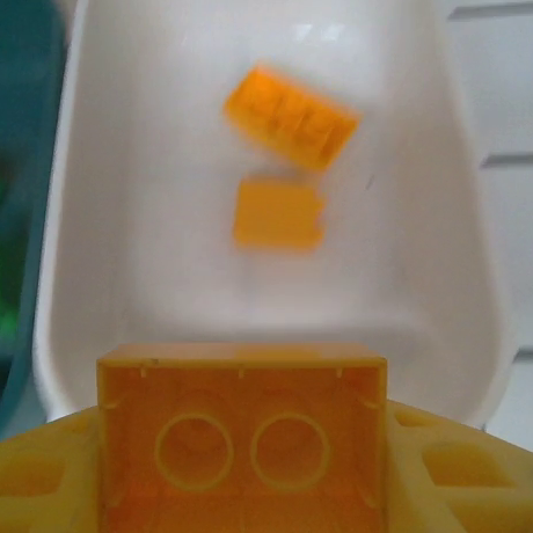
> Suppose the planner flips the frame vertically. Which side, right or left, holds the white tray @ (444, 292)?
Right.
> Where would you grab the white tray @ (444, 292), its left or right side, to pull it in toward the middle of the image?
Left.
